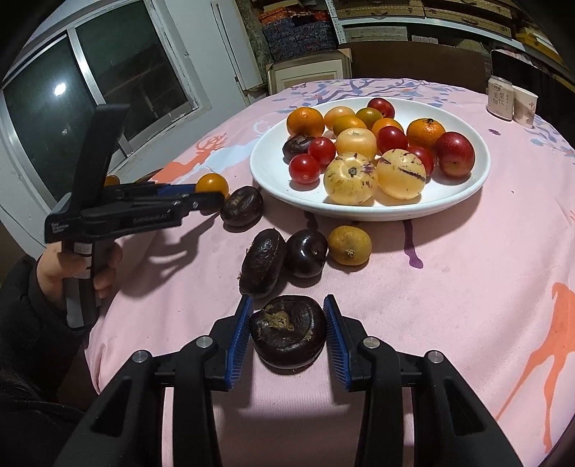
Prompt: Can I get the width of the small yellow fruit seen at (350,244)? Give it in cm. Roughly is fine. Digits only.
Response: 3

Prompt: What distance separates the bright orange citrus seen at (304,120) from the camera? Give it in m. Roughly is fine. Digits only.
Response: 0.23

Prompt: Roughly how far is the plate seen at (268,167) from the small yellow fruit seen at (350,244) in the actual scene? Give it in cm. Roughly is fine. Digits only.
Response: 13

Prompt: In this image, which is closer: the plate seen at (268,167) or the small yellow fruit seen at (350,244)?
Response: small yellow fruit

